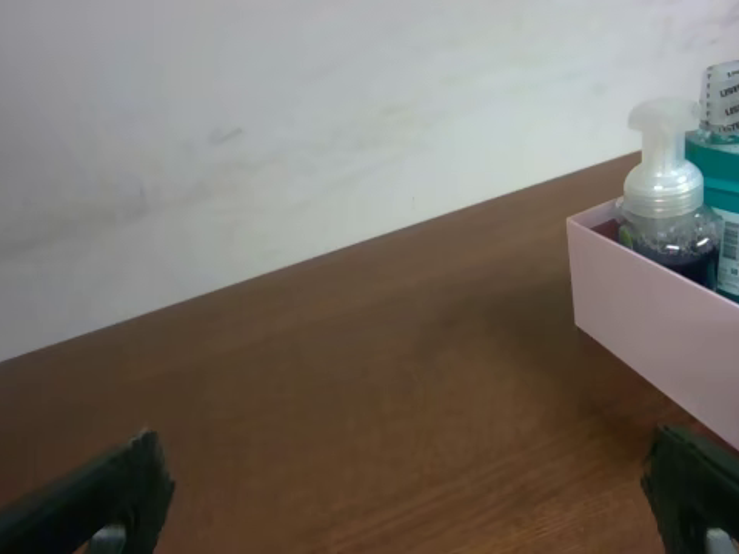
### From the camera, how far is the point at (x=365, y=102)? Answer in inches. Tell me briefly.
It's about 22.4 in away.

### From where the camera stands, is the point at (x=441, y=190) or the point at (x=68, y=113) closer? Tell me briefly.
The point at (x=68, y=113), it seems.

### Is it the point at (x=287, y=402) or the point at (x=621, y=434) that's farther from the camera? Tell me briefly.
Looks like the point at (x=287, y=402).

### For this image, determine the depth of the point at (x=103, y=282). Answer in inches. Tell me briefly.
The camera is 23.9 in from the point at (x=103, y=282).

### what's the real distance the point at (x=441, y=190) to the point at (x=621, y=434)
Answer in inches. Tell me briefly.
I get 15.9 in.

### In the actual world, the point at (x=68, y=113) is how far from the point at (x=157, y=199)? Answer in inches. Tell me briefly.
Roughly 4.5 in.

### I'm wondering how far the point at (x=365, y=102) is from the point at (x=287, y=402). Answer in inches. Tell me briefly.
Straight line: 13.6 in.

